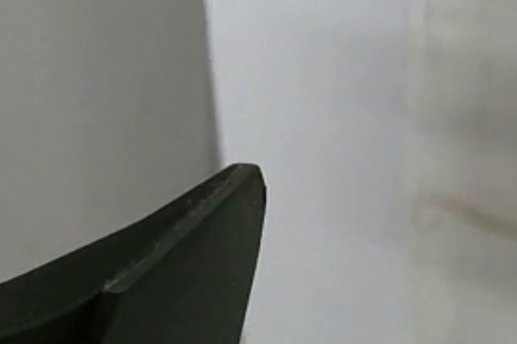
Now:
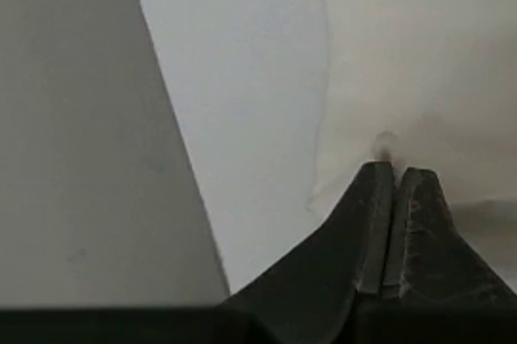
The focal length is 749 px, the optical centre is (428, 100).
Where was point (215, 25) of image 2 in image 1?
[269, 29]
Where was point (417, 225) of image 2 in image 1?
on the gripper
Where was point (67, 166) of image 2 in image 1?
[105, 127]
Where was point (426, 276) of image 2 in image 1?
on the gripper
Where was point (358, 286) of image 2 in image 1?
on the gripper
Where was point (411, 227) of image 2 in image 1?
on the gripper
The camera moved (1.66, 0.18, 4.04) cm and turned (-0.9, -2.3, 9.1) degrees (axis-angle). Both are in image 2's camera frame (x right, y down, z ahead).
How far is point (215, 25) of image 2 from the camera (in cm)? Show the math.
Same point in image 1: (269, 29)
Lens distortion: small
With the camera's turn undone = (269, 29) rotated by (0.9, 2.3, -9.1) degrees = (290, 41)
Parallax in x = 290 - 215 = 75 px
Pixels from centre = 290 - 428 = -138 px
Depth = (focal length * move right - pixels from centre * move ahead) / parallax = (749 * 1.66 - (-138) * 4.04) / 75 = (1243.34 - (-557.52)) / 75 = 1800.86 / 75 = 24.0 cm
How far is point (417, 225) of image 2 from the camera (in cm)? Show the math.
Same point in image 1: it moves with the camera, so can't triangulate
Depth by eye ≈ 10.9 cm
